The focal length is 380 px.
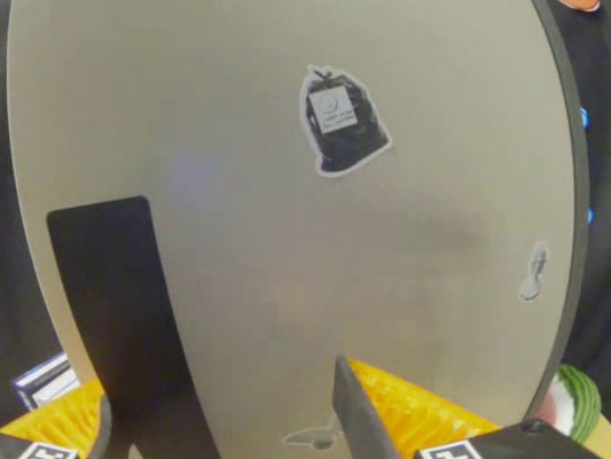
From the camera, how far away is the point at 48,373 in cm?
42.2

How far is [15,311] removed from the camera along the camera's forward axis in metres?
0.599

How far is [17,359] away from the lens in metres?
0.565

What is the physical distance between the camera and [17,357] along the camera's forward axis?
566 millimetres

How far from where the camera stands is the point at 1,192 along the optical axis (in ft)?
2.011

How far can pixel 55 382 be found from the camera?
41.0 centimetres
